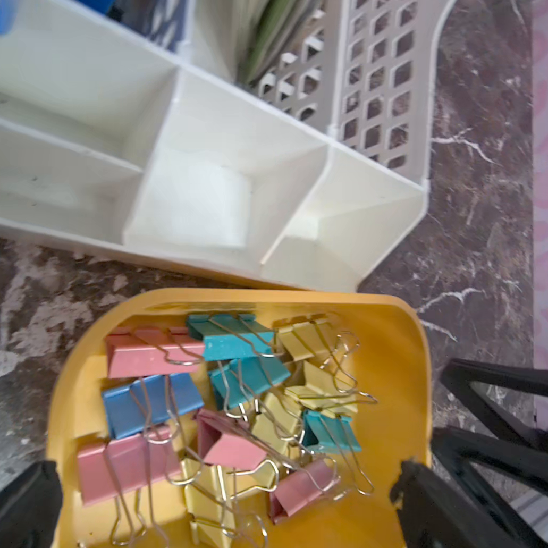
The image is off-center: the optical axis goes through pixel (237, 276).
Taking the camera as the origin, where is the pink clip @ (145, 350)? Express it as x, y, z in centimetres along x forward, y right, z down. (18.6, -4.2, 3.4)
